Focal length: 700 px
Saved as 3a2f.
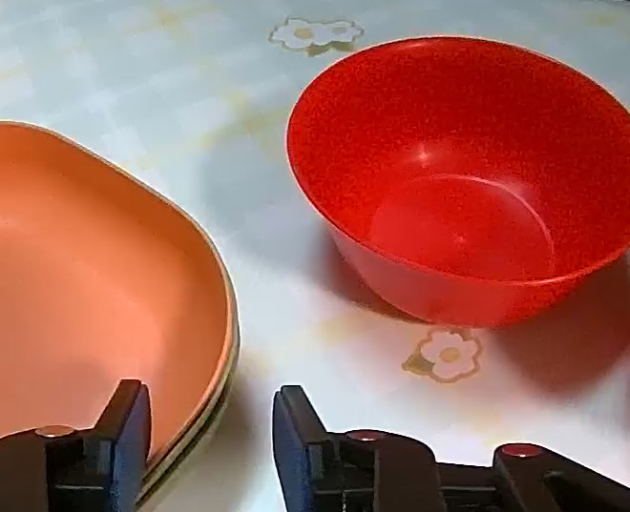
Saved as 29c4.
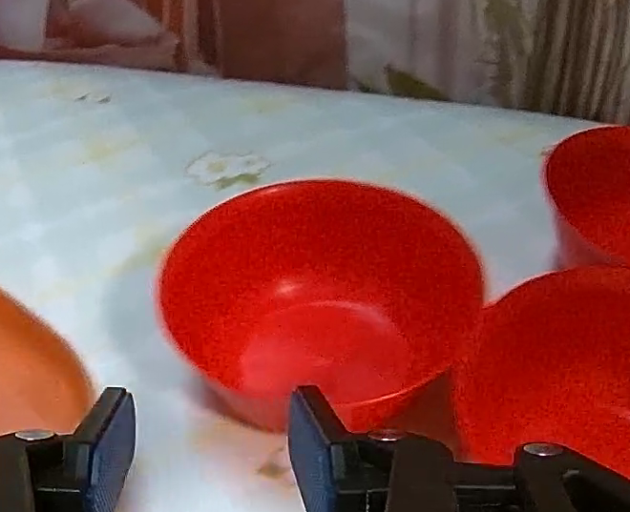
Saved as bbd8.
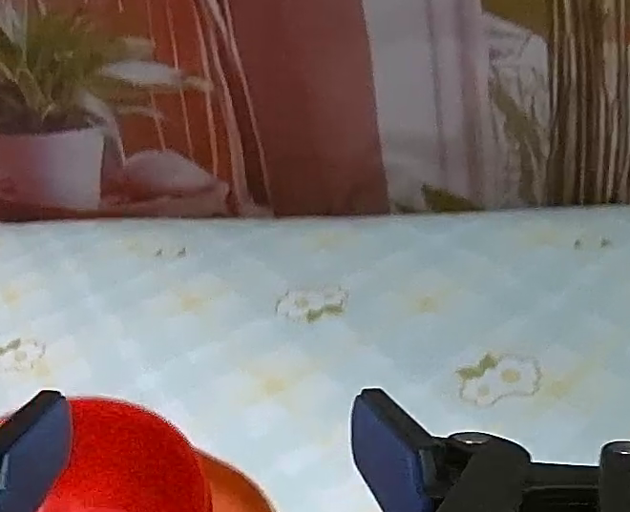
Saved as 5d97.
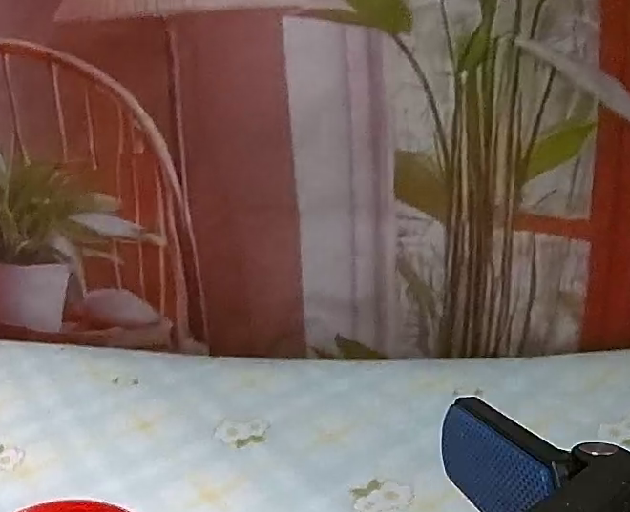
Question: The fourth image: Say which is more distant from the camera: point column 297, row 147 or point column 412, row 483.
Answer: point column 297, row 147

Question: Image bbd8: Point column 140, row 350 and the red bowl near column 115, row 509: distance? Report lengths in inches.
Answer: 6.5

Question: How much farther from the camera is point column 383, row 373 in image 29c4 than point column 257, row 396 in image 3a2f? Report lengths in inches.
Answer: 2.6

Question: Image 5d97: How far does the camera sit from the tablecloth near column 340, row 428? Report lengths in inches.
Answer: 22.6

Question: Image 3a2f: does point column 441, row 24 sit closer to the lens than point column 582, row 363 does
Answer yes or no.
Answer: no

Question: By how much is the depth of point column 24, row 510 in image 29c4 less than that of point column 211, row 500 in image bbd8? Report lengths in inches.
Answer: 6.9

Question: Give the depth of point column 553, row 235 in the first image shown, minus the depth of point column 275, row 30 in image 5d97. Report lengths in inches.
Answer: -14.8

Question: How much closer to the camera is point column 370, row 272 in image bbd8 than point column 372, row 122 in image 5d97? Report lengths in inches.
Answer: 6.5

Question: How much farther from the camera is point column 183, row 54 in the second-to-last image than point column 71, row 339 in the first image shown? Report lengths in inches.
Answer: 16.6

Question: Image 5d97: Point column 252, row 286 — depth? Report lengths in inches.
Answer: 29.3

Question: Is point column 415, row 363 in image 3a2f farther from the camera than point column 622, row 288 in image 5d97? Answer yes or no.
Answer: no

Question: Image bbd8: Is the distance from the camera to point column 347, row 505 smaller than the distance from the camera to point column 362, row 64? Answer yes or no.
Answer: yes

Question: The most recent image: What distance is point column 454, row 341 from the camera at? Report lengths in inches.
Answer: 28.6

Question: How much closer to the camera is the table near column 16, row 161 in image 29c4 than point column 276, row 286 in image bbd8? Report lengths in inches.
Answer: 2.7

